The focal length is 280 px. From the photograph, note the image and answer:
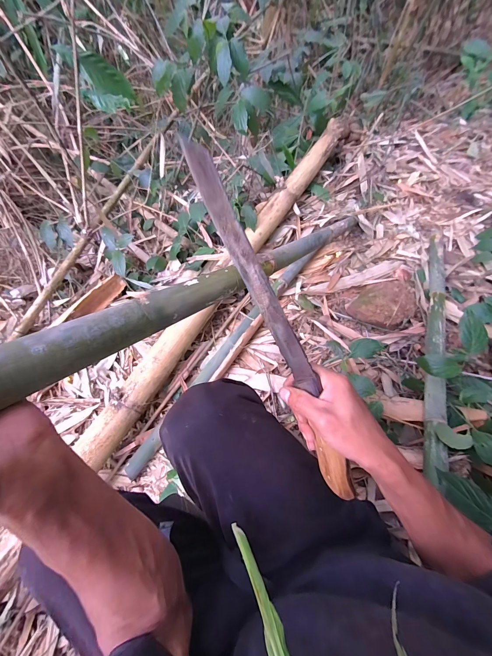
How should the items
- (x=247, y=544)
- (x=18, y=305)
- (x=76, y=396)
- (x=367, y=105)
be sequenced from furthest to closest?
(x=367, y=105) → (x=18, y=305) → (x=76, y=396) → (x=247, y=544)

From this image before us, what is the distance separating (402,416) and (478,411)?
139 mm

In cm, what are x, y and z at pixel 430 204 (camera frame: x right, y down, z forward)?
(76.1, -50.8, 116.6)

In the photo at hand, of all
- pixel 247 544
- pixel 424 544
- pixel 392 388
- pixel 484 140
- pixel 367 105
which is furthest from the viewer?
pixel 367 105

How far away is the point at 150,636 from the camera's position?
0.789 feet

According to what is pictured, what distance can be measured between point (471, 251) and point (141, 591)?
125.1 cm

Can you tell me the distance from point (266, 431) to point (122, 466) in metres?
0.549

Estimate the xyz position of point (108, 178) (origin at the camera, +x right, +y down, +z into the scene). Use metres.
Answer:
(-0.571, -0.622, 1.174)

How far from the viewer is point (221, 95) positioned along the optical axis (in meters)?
0.836

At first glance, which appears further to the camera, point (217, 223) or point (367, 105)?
point (367, 105)

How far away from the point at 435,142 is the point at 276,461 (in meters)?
1.844

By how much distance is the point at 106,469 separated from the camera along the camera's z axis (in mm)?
759

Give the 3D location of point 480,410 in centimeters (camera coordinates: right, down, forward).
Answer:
(47.8, 16.9, 57.7)

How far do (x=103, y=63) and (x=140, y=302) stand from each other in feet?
2.971

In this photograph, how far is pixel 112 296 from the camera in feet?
3.306

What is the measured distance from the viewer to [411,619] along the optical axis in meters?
0.220

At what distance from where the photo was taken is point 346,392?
0.292 meters

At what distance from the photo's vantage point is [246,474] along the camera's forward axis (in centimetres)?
34.6

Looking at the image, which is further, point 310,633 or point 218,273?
point 218,273

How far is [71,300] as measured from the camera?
3.519 feet

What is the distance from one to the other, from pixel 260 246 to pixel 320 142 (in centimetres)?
56.4

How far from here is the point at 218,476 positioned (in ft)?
1.114

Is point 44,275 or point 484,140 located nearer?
point 44,275
